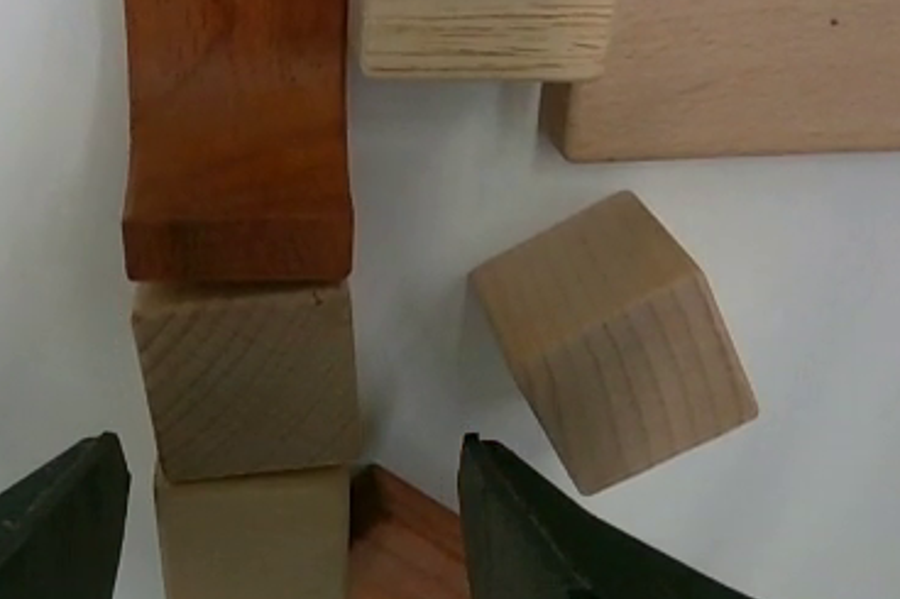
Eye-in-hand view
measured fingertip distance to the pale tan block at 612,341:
2.0 in.
